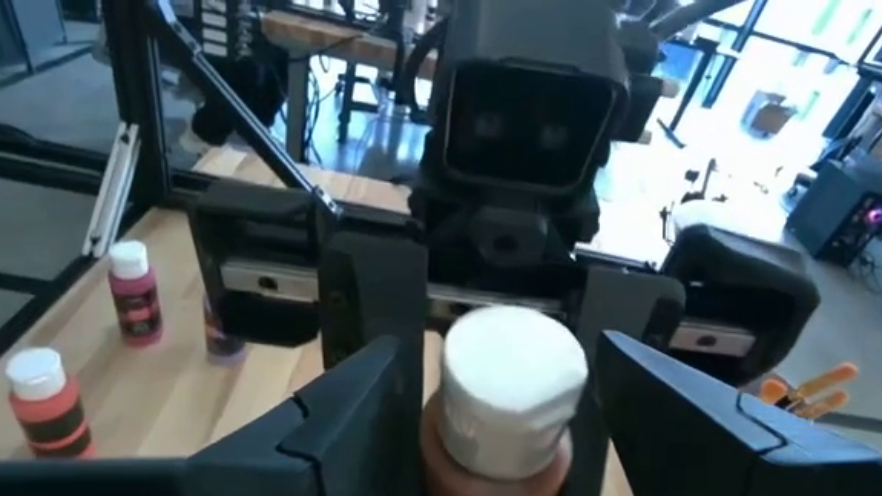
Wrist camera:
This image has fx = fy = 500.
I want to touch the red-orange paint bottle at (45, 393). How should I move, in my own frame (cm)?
left by 27.8, down by 12.8, forward by 17.0
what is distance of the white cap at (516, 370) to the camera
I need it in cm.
9.0
